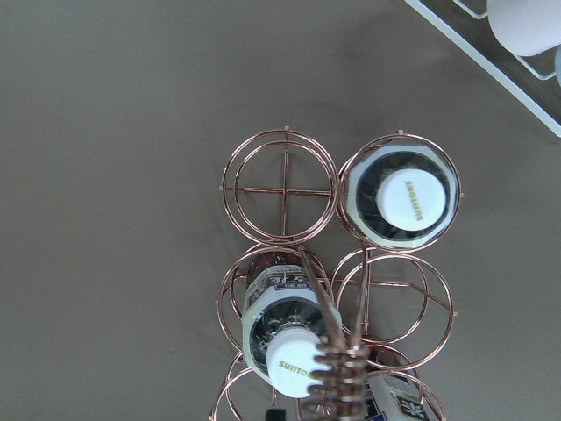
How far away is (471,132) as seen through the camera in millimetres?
410

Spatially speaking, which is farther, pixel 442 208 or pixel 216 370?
pixel 216 370

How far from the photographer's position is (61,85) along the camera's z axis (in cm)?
40.7

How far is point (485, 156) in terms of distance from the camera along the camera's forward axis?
41.1 centimetres

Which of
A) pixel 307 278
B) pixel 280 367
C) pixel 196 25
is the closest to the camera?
pixel 280 367

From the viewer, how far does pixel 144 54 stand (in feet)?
1.33

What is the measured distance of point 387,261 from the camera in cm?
41.3

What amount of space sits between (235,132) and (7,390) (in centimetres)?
35.3

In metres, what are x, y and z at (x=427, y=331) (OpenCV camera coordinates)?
(0.149, 0.121, 0.415)

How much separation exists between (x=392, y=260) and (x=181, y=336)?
22.8 cm

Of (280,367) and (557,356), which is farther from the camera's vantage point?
(557,356)

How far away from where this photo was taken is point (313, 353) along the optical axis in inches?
9.15

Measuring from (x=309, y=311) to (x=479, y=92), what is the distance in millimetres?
296

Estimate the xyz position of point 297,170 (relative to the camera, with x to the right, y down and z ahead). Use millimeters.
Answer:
(17, -43, 410)

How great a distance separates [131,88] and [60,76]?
0.236 feet

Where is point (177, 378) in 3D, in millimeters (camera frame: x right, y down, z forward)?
(-105, 168, 415)

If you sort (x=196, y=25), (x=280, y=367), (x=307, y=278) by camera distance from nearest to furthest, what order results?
1. (x=280, y=367)
2. (x=307, y=278)
3. (x=196, y=25)

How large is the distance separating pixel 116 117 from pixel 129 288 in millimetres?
173

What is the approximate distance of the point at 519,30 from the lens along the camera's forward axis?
0.30 meters

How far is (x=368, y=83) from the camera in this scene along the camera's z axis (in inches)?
16.07

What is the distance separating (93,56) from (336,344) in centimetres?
36.4

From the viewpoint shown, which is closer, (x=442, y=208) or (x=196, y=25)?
(x=442, y=208)

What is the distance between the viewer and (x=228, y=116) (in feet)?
1.34
